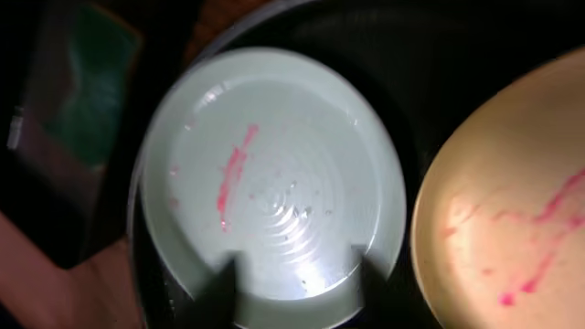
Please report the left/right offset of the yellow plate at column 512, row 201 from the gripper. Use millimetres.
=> 108 mm right
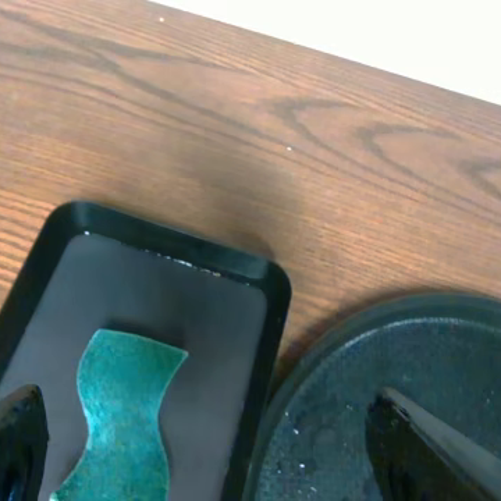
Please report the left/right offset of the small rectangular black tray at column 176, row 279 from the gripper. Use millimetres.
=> 25 mm left
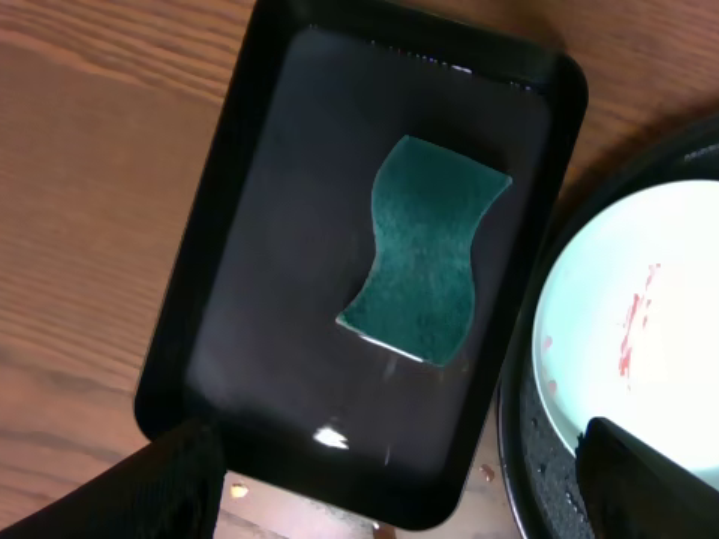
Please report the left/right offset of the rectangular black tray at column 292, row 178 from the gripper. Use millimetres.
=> 66 mm left
